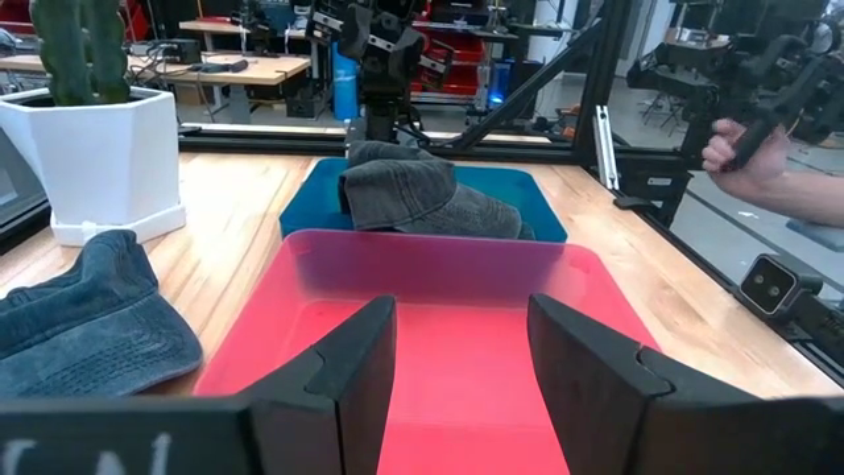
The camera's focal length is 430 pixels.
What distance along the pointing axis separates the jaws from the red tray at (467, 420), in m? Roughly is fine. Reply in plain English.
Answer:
The gripper's remaining advance to be level with the red tray at (467, 420) is 0.13 m.
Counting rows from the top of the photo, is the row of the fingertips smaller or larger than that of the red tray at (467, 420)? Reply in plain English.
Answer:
The row number is smaller for the fingertips.
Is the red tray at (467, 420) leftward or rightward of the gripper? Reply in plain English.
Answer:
Relative to the gripper, the red tray at (467, 420) is on the right.
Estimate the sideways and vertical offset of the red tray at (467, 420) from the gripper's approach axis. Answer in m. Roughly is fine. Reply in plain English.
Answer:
To line the gripper up with the red tray at (467, 420) in its own frame, it should move 0.02 m to the right and 0.15 m down.
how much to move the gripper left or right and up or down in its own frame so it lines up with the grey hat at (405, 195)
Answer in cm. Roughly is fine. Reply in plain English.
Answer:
The sideways and vertical offset from the gripper's axis to the grey hat at (405, 195) is 3 cm to the left and 3 cm down.
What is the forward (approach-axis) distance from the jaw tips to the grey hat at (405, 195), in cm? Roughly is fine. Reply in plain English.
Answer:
The axial distance from the jaws to the grey hat at (405, 195) is 25 cm.
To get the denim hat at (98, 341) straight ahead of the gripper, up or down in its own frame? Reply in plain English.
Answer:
In the tool frame, the vertical direction toward the denim hat at (98, 341) is down.
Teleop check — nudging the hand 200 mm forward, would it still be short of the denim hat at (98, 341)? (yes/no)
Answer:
No.
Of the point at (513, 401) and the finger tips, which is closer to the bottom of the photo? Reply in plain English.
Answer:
The point at (513, 401) is nearer the bottom of the photo than the finger tips.
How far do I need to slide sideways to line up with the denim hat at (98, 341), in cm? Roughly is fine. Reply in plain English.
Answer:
The lateral shift required before the jaws line up with the denim hat at (98, 341) is 22 cm to the left.
